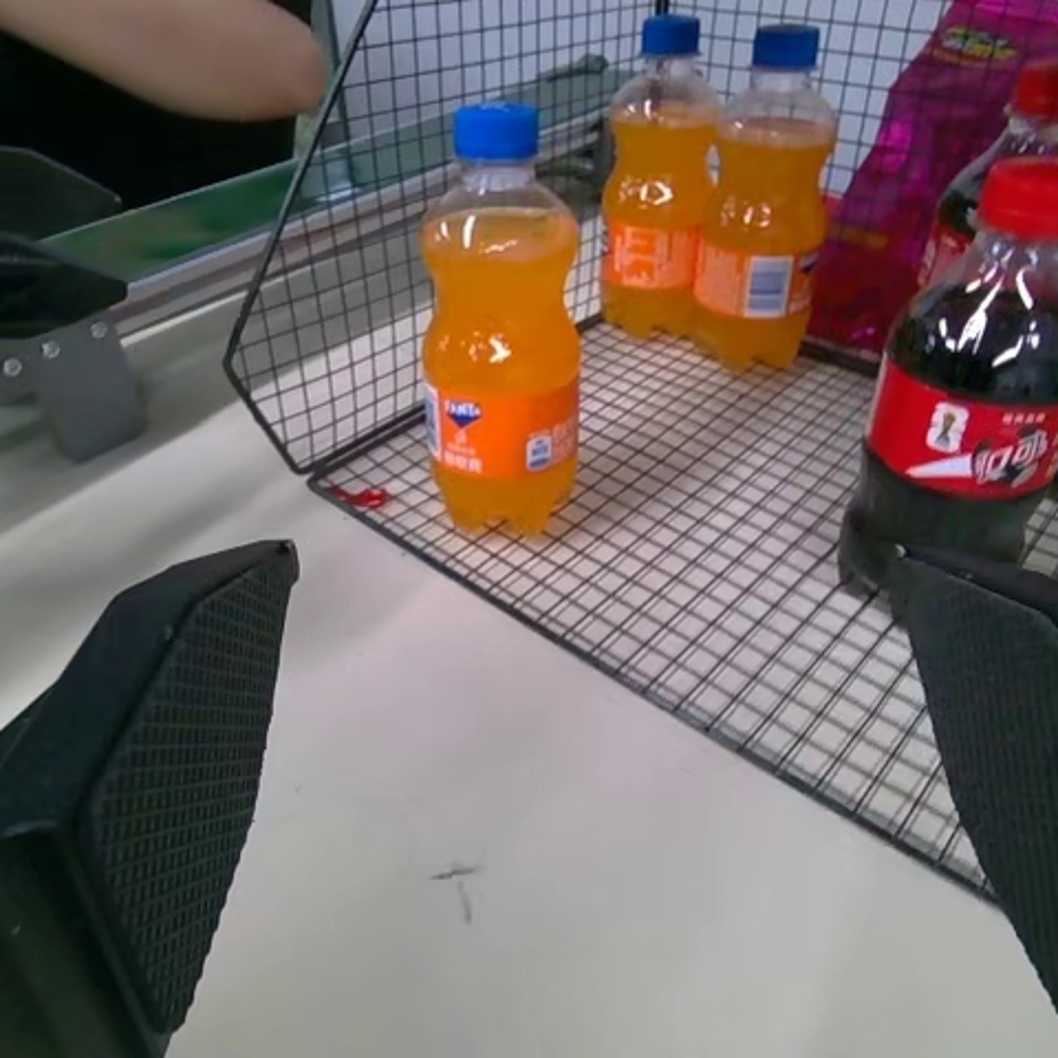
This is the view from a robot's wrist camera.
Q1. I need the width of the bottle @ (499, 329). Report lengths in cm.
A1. 5.3cm.

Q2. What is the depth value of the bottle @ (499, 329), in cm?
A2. 31.4cm.

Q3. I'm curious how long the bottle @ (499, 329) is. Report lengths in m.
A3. 0.155m.

